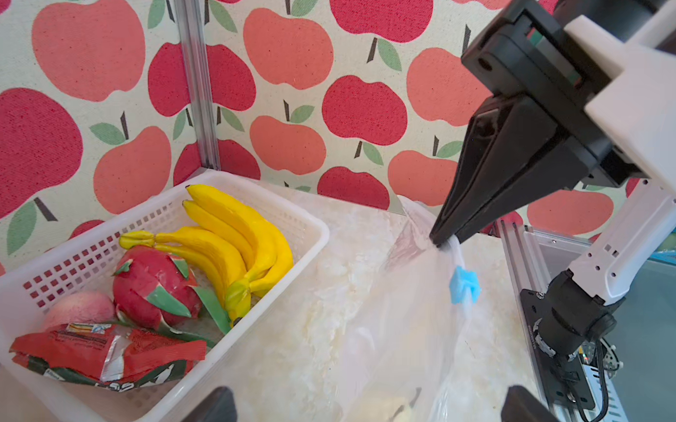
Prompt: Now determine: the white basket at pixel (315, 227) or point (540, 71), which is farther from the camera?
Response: white basket at pixel (315, 227)

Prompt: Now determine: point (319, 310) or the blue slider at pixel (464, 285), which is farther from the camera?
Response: point (319, 310)

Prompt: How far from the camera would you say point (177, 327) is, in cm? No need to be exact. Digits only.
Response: 49

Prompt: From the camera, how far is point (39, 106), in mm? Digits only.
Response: 483

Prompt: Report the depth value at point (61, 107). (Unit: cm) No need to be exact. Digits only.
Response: 51

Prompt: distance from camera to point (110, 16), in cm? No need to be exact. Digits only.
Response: 56

